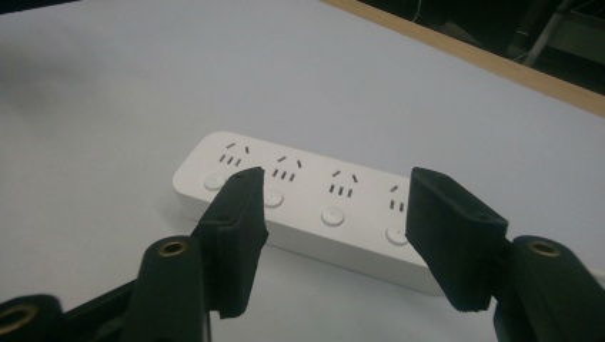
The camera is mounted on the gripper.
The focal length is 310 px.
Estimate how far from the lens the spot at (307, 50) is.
41.4 cm

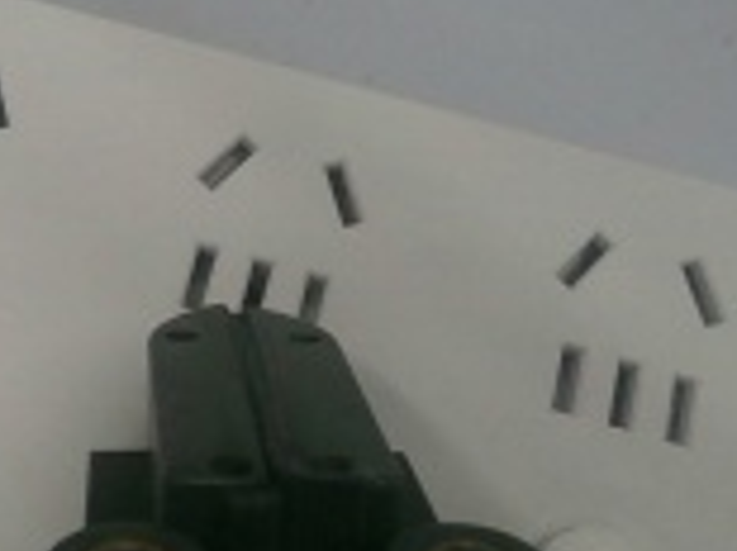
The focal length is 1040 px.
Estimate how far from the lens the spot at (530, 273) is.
12.3 cm

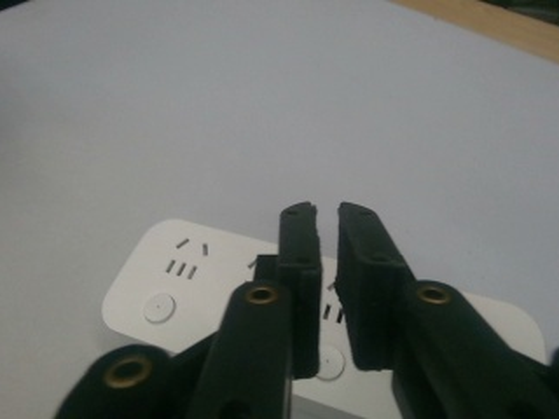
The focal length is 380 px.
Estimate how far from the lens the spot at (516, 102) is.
30.2 cm

